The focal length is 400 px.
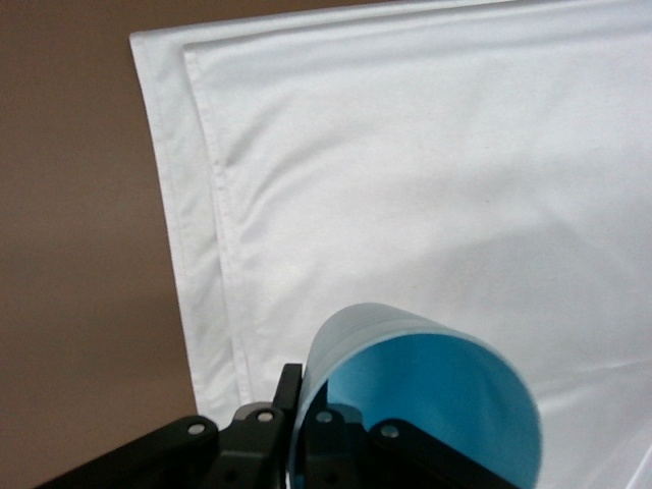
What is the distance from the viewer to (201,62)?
32.6 centimetres

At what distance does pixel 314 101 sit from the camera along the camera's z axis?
336 mm

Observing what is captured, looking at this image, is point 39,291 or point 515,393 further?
point 39,291

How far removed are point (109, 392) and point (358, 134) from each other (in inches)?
12.90

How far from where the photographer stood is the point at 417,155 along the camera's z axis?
13.64 inches

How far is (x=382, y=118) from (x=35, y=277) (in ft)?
1.104

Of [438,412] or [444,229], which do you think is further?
[444,229]

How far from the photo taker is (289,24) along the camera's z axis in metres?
0.326

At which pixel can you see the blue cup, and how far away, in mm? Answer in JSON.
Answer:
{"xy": [428, 406], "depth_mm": 182}

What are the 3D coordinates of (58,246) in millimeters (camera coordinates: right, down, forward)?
(-238, -3, 344)

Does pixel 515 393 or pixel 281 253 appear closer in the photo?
pixel 515 393

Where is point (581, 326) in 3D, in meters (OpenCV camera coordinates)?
(0.243, 0.075, 0.377)

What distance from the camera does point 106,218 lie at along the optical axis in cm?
34.3

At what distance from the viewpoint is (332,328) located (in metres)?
0.184

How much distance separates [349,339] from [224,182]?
238mm

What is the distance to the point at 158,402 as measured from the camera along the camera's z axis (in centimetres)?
36.8

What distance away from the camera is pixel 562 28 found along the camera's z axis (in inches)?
13.29

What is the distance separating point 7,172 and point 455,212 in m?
0.390
